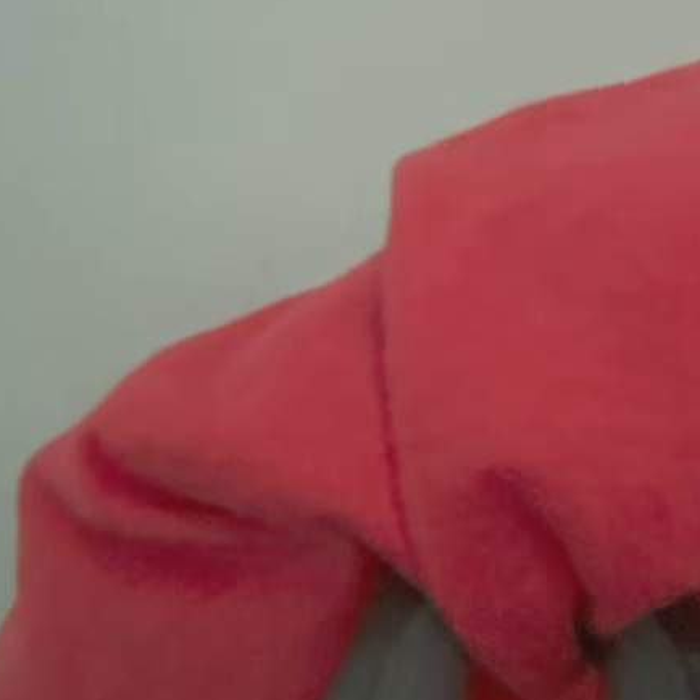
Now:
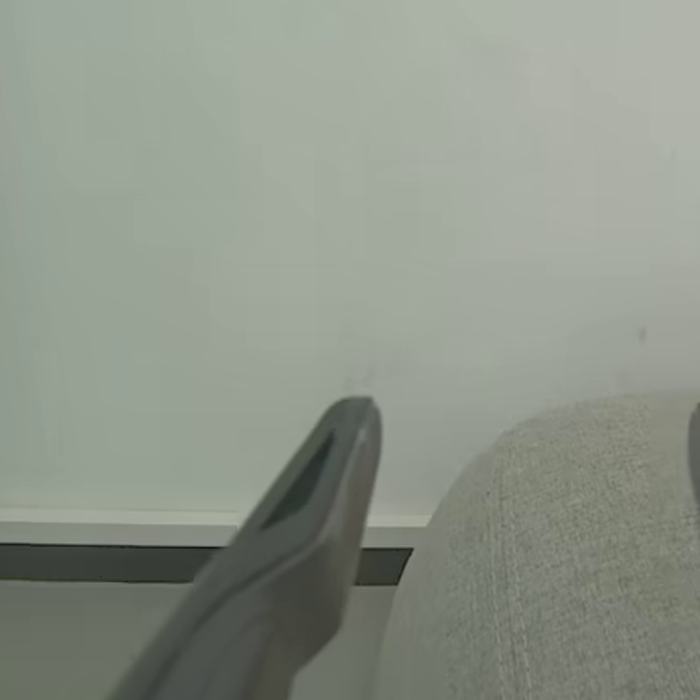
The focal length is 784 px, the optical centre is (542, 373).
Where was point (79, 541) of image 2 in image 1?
out of view
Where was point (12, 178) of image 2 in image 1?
out of view
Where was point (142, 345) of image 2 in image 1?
out of view
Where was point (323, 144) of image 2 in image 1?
out of view
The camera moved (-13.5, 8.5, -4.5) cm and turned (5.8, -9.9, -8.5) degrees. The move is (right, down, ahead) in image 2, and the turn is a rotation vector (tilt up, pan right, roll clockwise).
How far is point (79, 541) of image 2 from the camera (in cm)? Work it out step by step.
Same point in image 1: out of view, so can't triangulate
Depth by eye ≈ 59.0 cm
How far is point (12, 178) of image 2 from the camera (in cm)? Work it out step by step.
Same point in image 1: out of view, so can't triangulate
Depth by eye ≈ 46.8 cm
